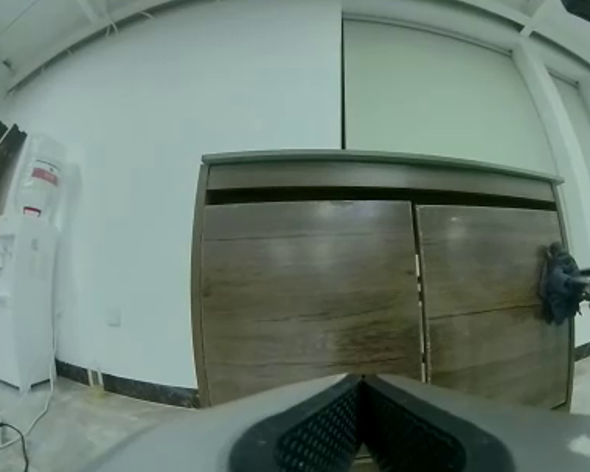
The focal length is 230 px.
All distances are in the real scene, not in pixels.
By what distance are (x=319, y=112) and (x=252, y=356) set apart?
1.066 meters

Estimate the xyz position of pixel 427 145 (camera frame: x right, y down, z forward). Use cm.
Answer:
(70.4, -52.6, 112.0)

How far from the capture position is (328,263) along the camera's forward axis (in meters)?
0.366

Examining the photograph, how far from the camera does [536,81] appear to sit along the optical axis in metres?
1.031

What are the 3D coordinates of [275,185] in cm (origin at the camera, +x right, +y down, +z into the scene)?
(-3.4, -8.5, 40.3)

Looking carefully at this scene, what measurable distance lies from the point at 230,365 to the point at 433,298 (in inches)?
13.85

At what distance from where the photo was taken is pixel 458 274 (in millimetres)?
329

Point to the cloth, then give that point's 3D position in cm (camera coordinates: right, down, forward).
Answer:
(559, 286), at (48.9, 8.5, 25.5)

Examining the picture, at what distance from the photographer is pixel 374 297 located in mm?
345

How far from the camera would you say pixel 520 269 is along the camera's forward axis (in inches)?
12.12

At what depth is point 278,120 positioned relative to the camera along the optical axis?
3.517ft

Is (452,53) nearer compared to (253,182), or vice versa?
(253,182)

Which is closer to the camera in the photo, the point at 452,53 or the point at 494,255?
the point at 494,255

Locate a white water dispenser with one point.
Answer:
[24,256]

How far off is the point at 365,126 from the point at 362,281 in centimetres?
111.1

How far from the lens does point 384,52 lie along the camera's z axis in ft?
4.324

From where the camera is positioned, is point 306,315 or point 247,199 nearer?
point 306,315

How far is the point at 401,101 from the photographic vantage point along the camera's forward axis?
1.205 metres

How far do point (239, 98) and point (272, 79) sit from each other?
193mm
